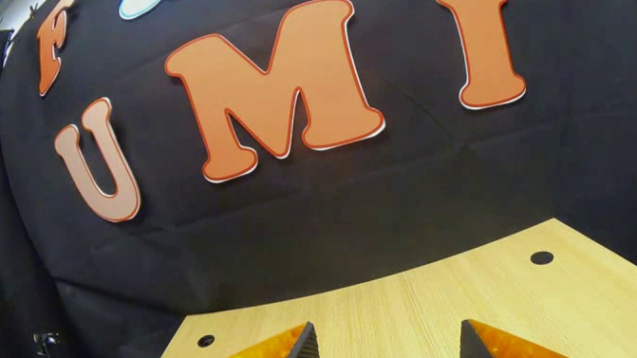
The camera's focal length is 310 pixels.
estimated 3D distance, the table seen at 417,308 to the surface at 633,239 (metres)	0.751
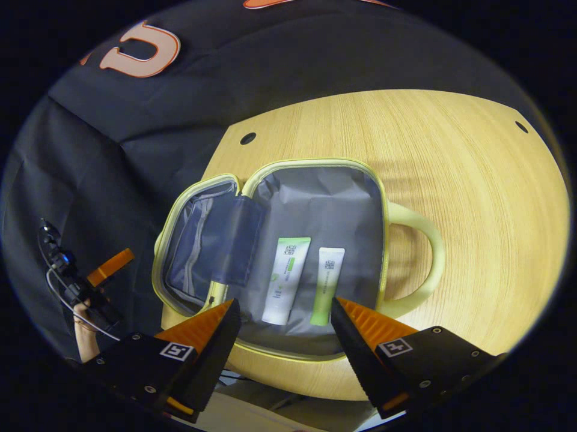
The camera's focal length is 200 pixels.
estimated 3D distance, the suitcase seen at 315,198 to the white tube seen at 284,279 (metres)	0.167
